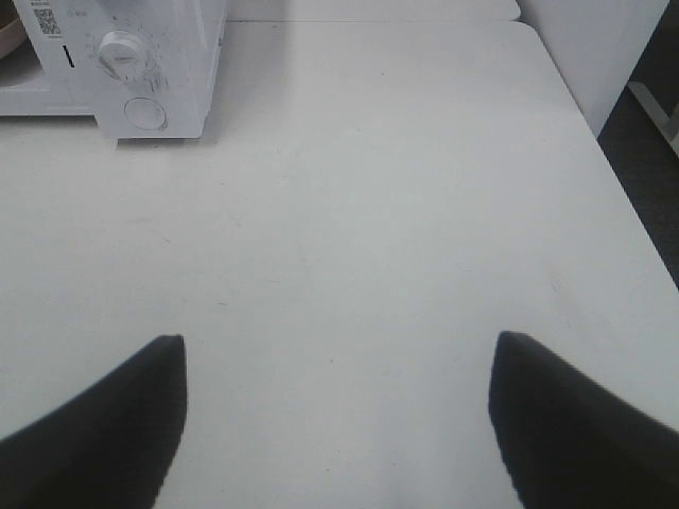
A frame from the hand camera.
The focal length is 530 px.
### How far off is the spot at pixel 658,129 from whoever took this picture?
1745 millimetres

### Determine the distance from the spot at pixel 658,129 to the spot at pixel 19,187.
1855 millimetres

### Which object, the spot at pixel 174,488 or the spot at pixel 637,15, has more distance to the camera?
the spot at pixel 637,15

### Is the spot at pixel 19,187 more distant from the camera than 700 millimetres?
nope

### What distance is there between the spot at pixel 637,15 and the spot at pixel 284,129?
350 millimetres

